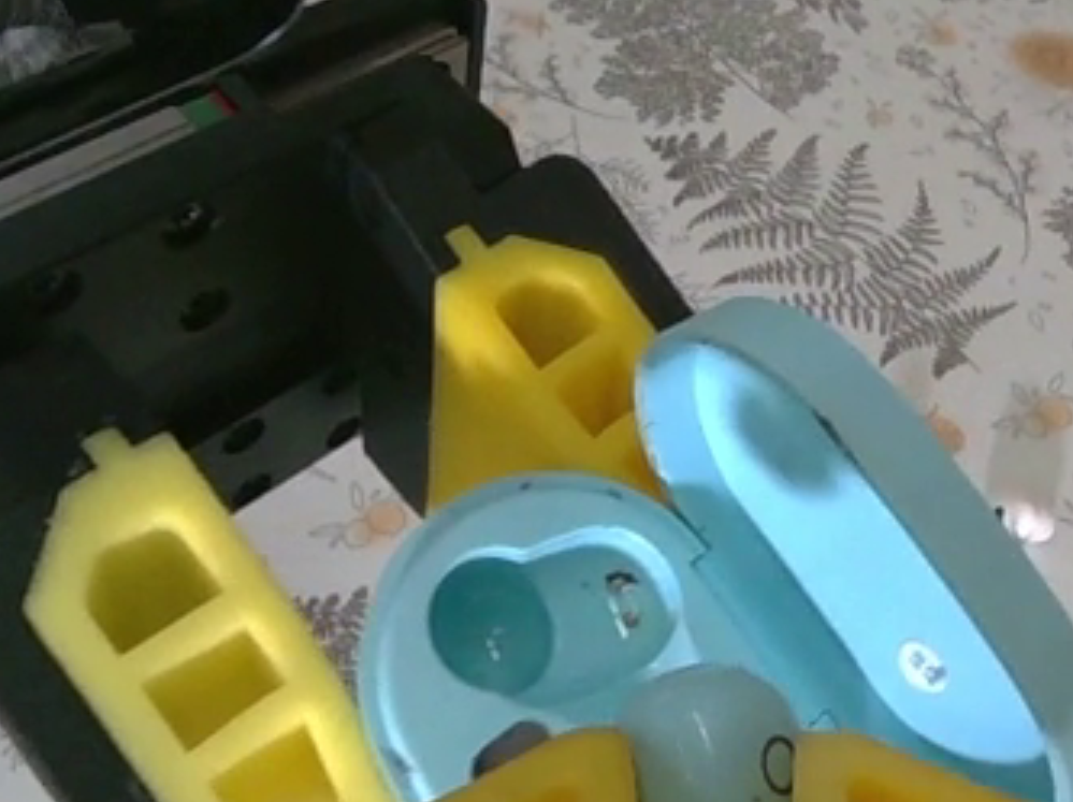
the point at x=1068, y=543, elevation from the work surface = 0 mm
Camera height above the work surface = 345 mm
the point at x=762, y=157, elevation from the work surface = 0 mm
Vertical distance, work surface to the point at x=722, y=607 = 222 mm
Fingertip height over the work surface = 251 mm
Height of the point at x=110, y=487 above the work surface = 241 mm
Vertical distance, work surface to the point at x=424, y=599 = 232 mm
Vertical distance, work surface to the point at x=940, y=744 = 218 mm
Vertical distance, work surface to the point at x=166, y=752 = 231 mm
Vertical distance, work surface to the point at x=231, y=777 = 228 mm
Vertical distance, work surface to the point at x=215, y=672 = 230 mm
